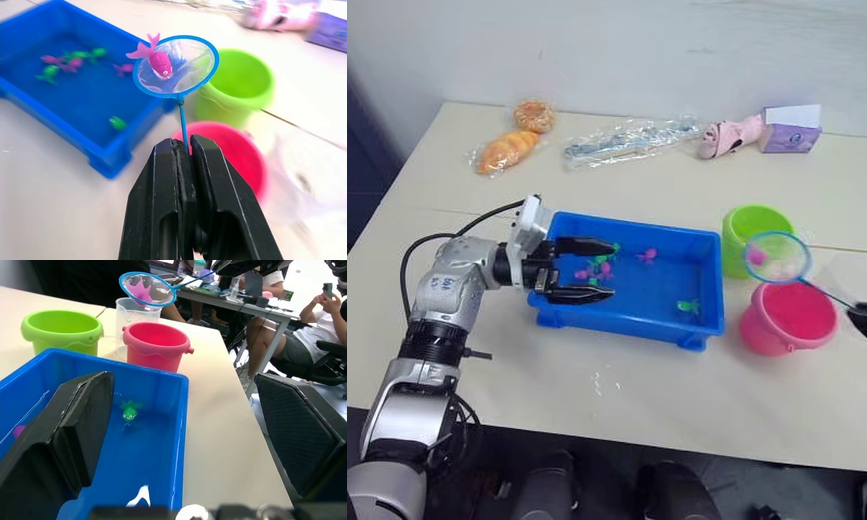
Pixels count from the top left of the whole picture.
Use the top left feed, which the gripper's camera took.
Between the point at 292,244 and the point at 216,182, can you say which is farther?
the point at 292,244

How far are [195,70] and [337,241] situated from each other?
1.023 ft

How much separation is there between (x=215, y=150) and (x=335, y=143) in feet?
1.334

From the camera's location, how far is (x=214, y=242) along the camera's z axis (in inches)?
2.38

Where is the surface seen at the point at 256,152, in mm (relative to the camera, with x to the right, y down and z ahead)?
(96, 27, 247)

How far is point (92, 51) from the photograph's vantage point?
421 millimetres

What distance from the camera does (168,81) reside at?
17.4 centimetres

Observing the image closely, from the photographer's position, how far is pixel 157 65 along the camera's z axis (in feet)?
0.594

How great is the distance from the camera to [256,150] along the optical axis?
247mm

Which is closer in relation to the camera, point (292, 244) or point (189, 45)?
point (189, 45)

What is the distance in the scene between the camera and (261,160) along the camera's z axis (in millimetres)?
242

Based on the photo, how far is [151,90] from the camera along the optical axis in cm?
16.8

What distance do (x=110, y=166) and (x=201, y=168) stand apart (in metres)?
0.229

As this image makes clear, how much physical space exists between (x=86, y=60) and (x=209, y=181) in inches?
16.36

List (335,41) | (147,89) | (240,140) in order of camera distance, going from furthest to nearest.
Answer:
(335,41)
(240,140)
(147,89)

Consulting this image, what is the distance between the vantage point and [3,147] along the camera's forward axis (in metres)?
0.310

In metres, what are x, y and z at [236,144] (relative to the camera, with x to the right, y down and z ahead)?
(0.078, 0.020, 0.263)

